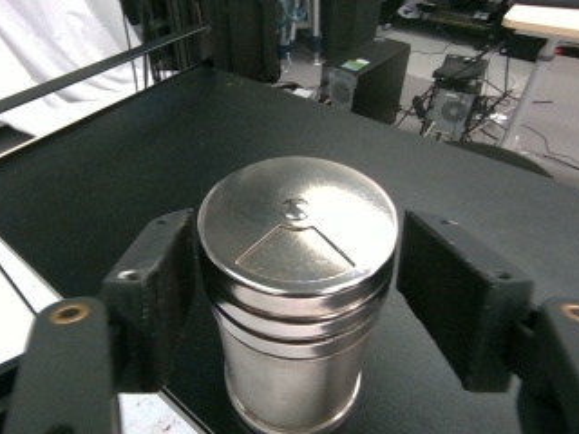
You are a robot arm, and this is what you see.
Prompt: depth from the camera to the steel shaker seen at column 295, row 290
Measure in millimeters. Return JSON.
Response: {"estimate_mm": 61}

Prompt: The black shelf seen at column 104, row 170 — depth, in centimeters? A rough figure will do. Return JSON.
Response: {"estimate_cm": 22}

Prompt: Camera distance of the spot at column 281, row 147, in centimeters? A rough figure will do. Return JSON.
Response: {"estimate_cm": 24}

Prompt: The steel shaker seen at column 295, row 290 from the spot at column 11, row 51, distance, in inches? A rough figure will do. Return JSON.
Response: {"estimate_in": 73}

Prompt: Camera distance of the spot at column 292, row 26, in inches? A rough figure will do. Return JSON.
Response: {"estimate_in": 84}

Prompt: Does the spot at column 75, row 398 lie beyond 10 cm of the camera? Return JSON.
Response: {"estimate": false}

